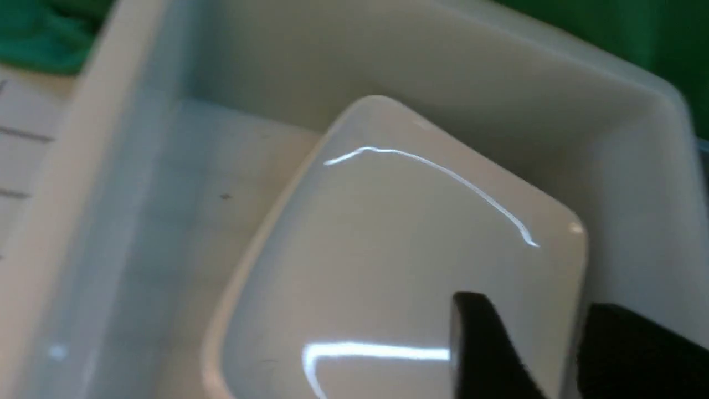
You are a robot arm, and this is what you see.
In this image, the depth of the surface at (481, 40) is roughly 32.2 centimeters.
The surface at (420, 72) is at a depth of 34.6 centimeters.
Comparing the surface at (463, 153) and the surface at (143, 337), the more distant object is the surface at (463, 153).
In this image, the depth of the surface at (412, 67) is roughly 34.3 centimeters.
Looking through the camera, the surface at (551, 34) is about 34.7 centimeters away.
The surface at (580, 287) appears at a camera distance of 37.9 centimeters.
A string stretched from the surface at (481, 40) to the surface at (412, 67) would measure 4.8 centimeters.
